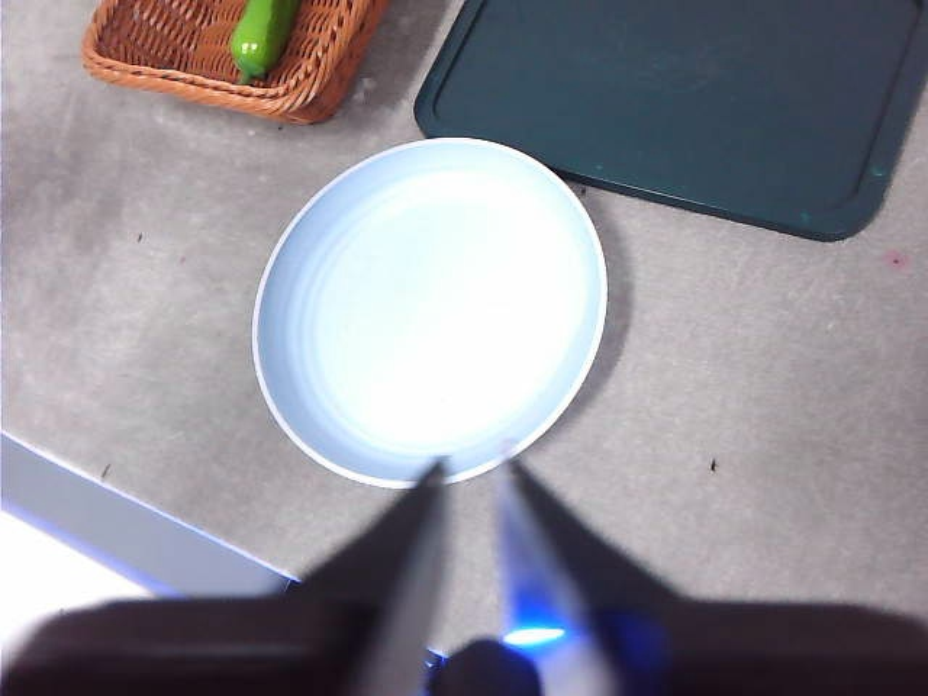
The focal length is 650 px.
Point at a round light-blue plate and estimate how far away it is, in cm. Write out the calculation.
Pixel: (431, 308)
Edges: (297, 446), (561, 182)
Size in the image = √((561 − 297)² + (446 − 182)²) = 373 px
Real size ≈ 20.0 cm
Depth = focal length × real size / size in the image = 650 × 20.0 / 373 = 34.9 cm
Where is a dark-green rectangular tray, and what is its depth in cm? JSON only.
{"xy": [682, 102], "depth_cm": 37.0}
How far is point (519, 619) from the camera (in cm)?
10.8
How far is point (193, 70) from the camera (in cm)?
47.0
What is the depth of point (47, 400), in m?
0.429
